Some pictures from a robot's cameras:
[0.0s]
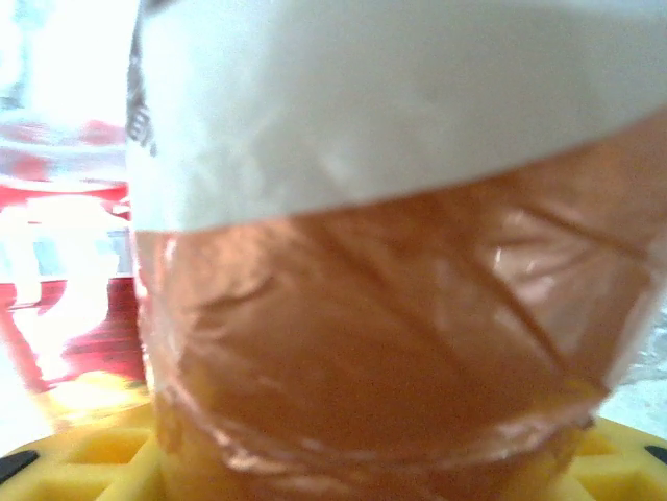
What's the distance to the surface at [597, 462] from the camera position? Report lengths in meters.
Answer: 0.058 meters
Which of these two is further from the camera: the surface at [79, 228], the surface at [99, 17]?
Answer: The surface at [79, 228]
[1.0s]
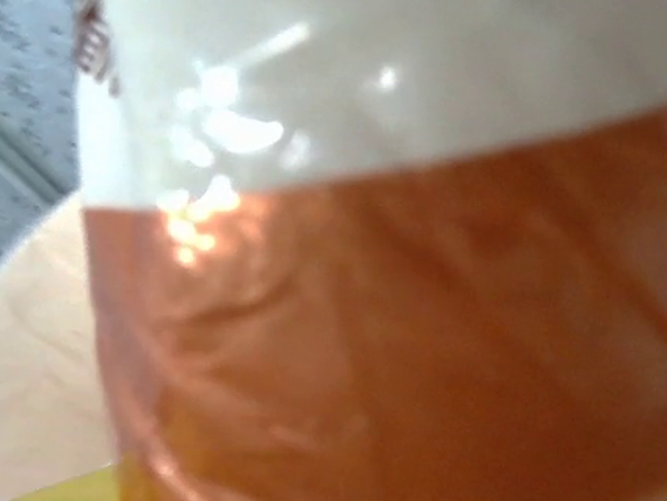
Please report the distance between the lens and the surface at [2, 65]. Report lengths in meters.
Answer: 0.717 meters
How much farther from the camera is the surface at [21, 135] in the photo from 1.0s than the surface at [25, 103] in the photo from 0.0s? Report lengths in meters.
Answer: 0.645 meters
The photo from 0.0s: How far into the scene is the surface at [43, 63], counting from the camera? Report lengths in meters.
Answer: 0.152 meters
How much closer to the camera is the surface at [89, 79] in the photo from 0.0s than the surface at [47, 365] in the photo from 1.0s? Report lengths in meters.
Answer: 0.283 meters
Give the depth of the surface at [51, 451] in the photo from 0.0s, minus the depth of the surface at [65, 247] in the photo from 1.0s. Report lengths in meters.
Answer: -0.379 meters
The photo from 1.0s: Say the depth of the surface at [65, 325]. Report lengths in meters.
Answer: 0.442 meters
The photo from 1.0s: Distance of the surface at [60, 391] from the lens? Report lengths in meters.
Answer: 0.430 meters
